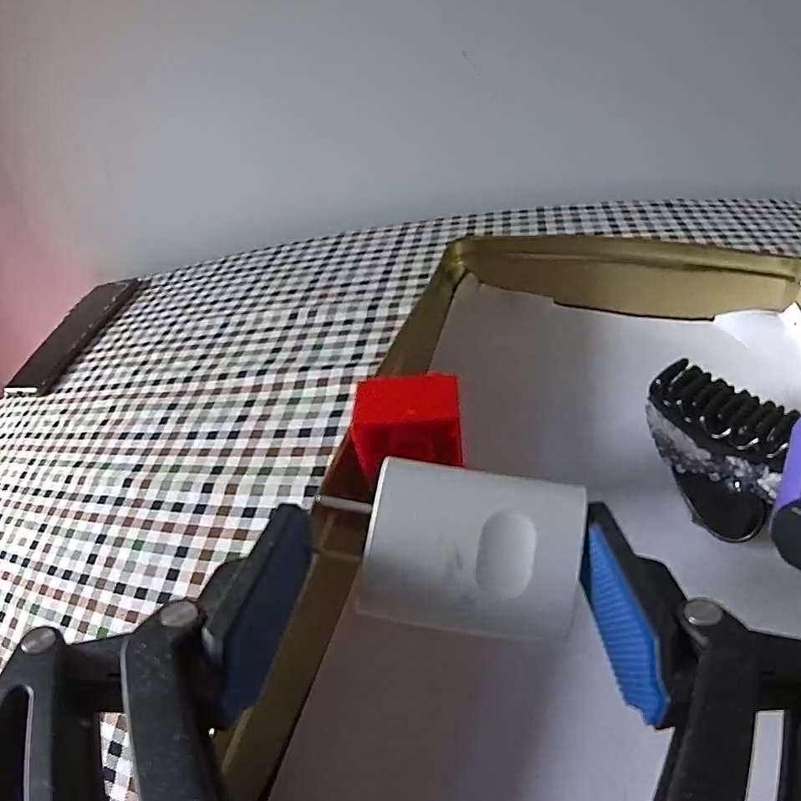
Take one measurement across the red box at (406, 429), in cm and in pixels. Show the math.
Real span: about 3.1 cm
Edge pixels: (349, 433), (460, 426)
Span in pixels = sqrt((460 - 349)^2 + (433 - 426)^2) = 111 px
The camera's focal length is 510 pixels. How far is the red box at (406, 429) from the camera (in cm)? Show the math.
Depth = focal length * real span / span in pixels = 510 * 3.1 / 111 = 14.2 cm
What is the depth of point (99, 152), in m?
0.378
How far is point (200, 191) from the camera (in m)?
0.411
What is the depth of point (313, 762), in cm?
11.9
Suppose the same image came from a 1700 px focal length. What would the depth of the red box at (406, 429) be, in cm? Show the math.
Depth = focal length * real span / span in pixels = 1700 * 3.1 / 111 = 47.5 cm
